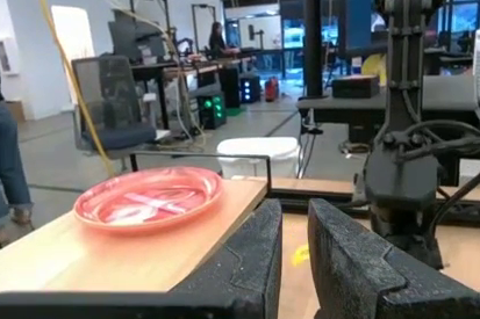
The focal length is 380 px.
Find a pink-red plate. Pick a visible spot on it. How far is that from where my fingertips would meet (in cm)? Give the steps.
Where the fingertips would meet: at (297, 222), depth ≈ 11.0 cm
Pink-red plate: at (149, 200), depth ≈ 42.2 cm
Forward = object depth - fingertip depth = 42.2 - 11.0 = 31.2 cm
Right of the fingertips ≈ -13.7 cm
Down from the fingertips ≈ 3.0 cm
Straight-line distance = √(forward² + right² + down²) = √(31.2² + (-13.7)² + 3.0²) = 34.2 cm
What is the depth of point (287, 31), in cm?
509.4
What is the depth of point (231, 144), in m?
2.06
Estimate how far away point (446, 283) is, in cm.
6.0
